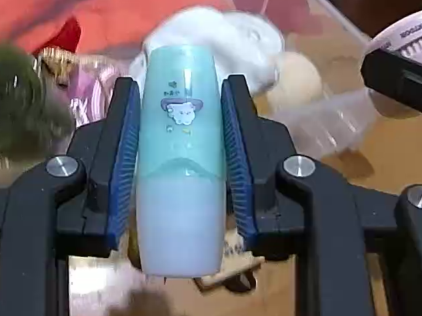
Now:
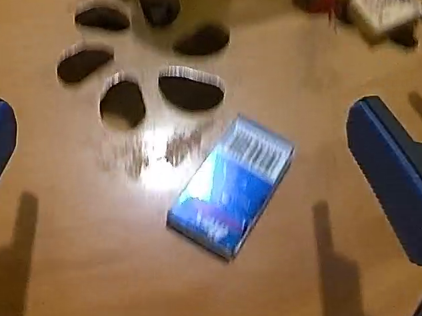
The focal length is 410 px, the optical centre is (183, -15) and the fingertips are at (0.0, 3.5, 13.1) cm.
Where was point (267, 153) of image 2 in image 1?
out of view
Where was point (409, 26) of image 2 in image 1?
[242, 277]
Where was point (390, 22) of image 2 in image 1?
[223, 274]
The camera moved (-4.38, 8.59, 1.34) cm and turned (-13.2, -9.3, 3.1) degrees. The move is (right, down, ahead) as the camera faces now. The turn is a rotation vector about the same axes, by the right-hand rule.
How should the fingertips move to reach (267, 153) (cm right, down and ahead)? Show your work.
Same point in image 1: out of view, so can't triangulate
Depth by eye ≈ 13.9 cm
Right of the camera ≈ 3.1 cm
Down from the camera ≈ 6.2 cm
From the fingertips = (right, down, depth) − fingertips = (3.1, 6.2, 13.9) − (0.0, 3.5, 13.1) = (3.1, 2.7, 0.8) cm
Between the fingers? no
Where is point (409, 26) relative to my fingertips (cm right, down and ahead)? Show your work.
Same point in image 1: (242, 277)
Lens distortion: too large to triangulate
Depth by eye ≈ 19.4 cm
Right of the camera ≈ 12.0 cm
Down from the camera ≈ 2.2 cm
From the fingertips = (right, down, depth) − fingertips = (12.0, 2.2, 19.4) − (0.0, 3.5, 13.1) = (12.0, -1.3, 6.3) cm
Between the fingers? no
